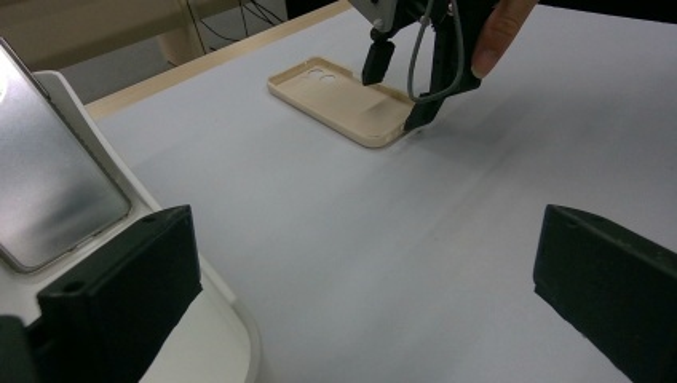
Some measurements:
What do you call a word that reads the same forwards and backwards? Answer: A word that reads the same both ways is called a palindrome.
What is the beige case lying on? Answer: A white tabletop surface
How much is the distance from the spot at (165, 229) to the white bin at pixel (216, 335)? Roughly is fine. Write numbers in words. Answer: one hundred forty-four millimetres
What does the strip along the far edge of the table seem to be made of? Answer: Light-coloured wood
Work out how far the white bin at pixel (216, 335) is from the camera's viewpoint. Roughly is fine. Write numbers in words. Answer: one hundred ninety-six millimetres
Tell which is farther away: the silver phone at pixel (48, 192) or the spot at (570, 361). Answer: the silver phone at pixel (48, 192)
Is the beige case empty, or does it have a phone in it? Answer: It's empty
distance from camera to the spot at (254, 69)? Roughly is fine. Write numbers in words. Answer: four hundred twenty-eight millimetres
